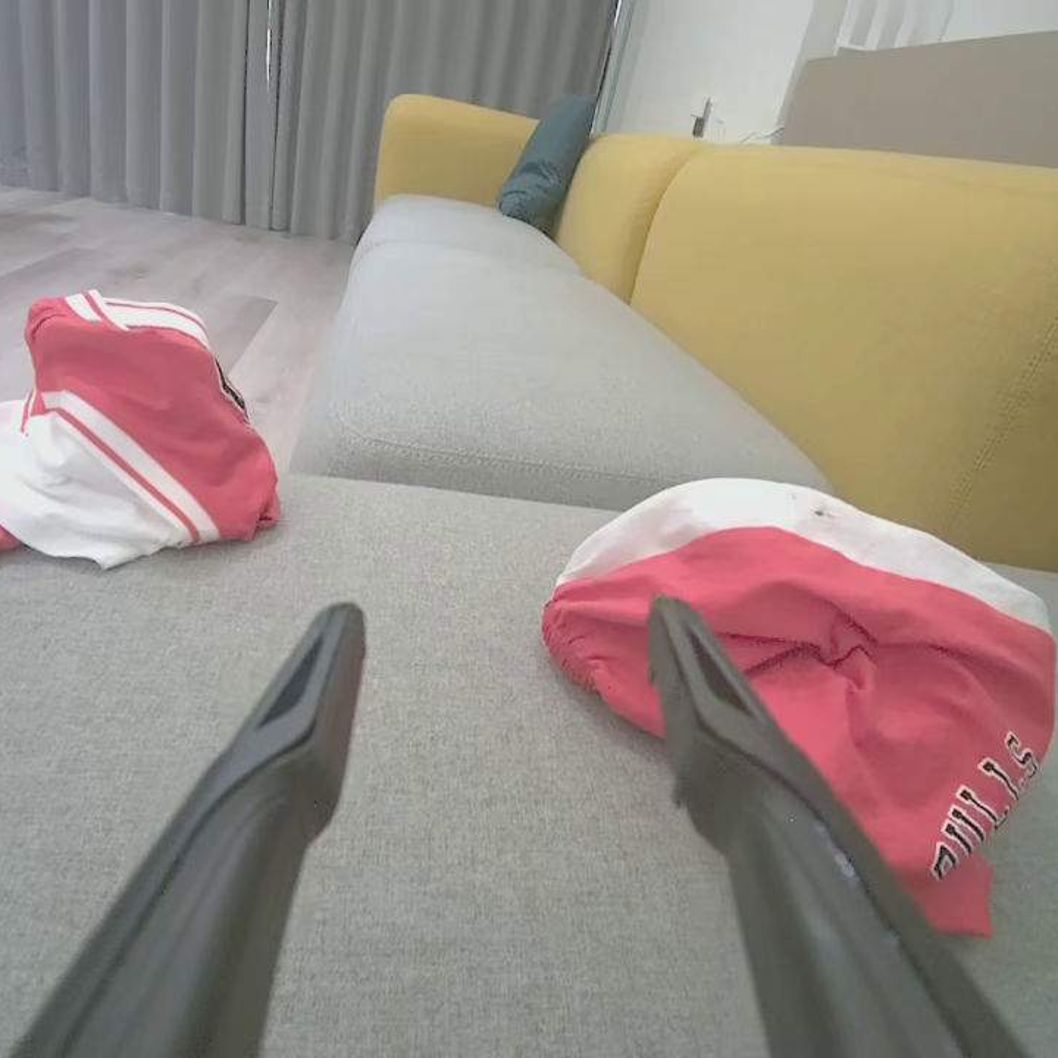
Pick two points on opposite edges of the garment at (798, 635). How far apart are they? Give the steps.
Actual size ≈ 16.7 cm
Edge pixels: (620, 516), (1027, 788)
Apparent size = sqrt((1027 - 620)^2 + (788 - 516)^2) = 490 px
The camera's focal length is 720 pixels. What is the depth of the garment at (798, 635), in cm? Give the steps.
Distance = focal length * actual size / apparent size = 720 * 16.7 / 490 = 24.5 cm
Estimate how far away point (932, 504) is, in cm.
70.4
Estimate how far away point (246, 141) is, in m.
3.261
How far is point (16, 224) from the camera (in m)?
2.578
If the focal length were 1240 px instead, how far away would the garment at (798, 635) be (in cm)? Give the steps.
Distance = focal length * actual size / apparent size = 1240 * 16.7 / 490 = 42.3 cm
